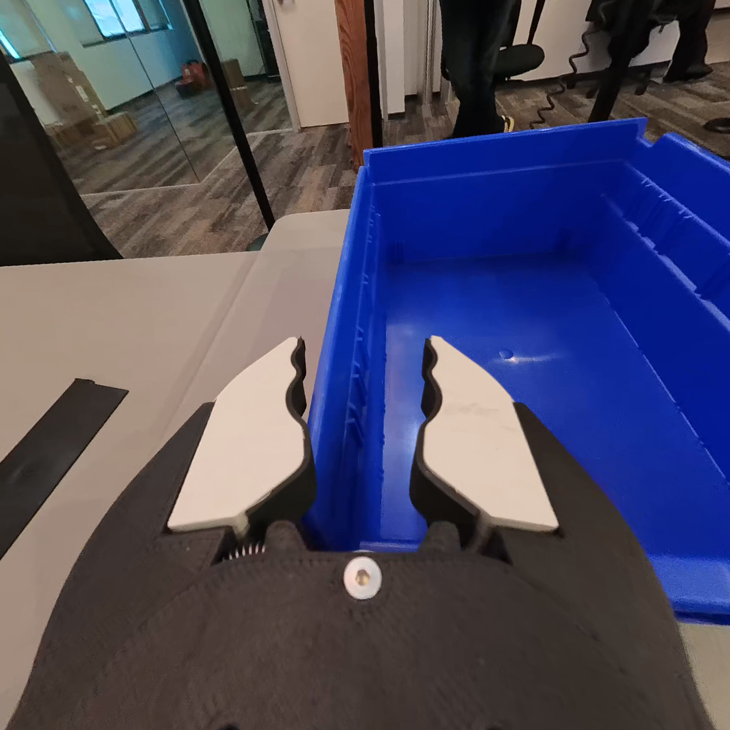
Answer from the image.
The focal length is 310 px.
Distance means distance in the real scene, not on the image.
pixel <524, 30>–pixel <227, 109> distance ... 353 cm
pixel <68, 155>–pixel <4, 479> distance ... 527 cm
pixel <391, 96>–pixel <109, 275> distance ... 361 cm
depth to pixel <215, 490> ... 7 cm
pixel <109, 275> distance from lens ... 46 cm
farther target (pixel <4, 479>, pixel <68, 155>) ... pixel <68, 155>
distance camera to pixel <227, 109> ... 119 cm
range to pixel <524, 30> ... 296 cm
